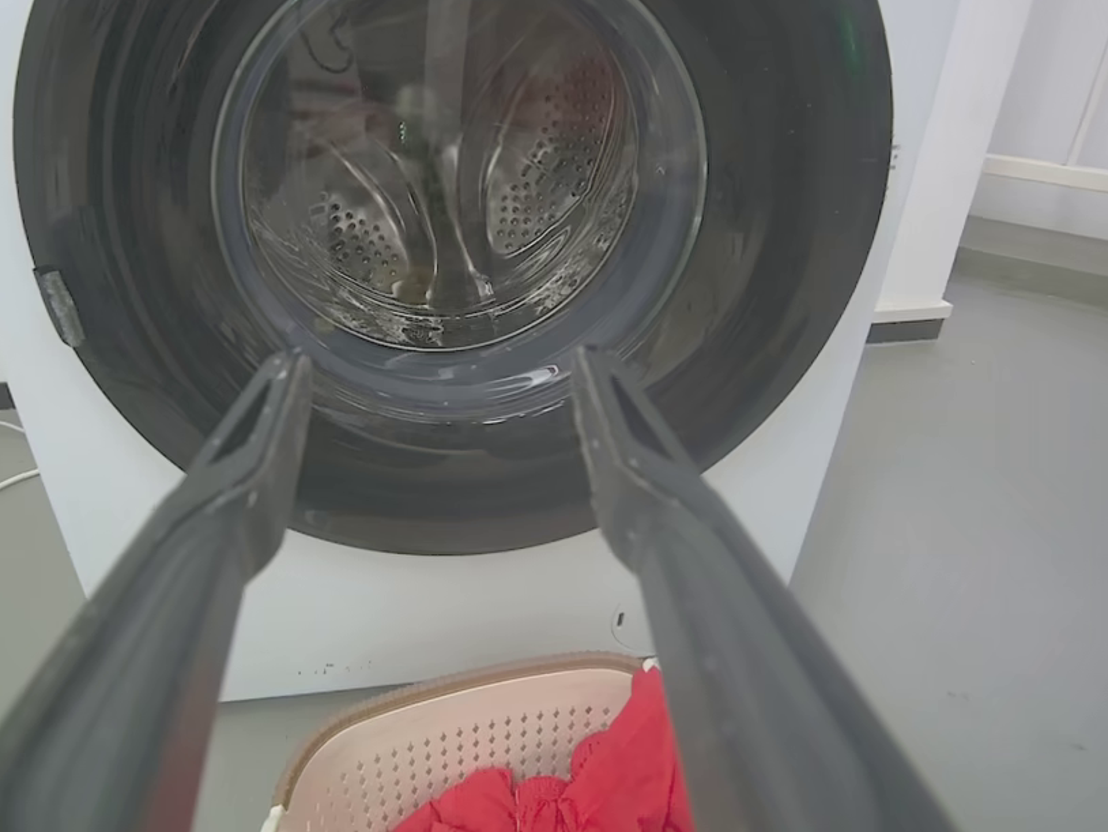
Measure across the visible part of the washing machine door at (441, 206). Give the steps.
Physical span: about 48.9 cm
Opposite edges: (21, 206), (881, 206)
Apparent span = 881 - 21 = 860 px
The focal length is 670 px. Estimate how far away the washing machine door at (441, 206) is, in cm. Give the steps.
Depth = focal length * physical span / apparent span = 670 * 48.9 / 860 = 38.1 cm
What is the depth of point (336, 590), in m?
0.549
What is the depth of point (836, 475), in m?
0.911
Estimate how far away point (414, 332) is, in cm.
50.2
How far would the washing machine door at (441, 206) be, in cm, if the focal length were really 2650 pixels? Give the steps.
Depth = focal length * physical span / apparent span = 2650 * 48.9 / 860 = 150.7 cm
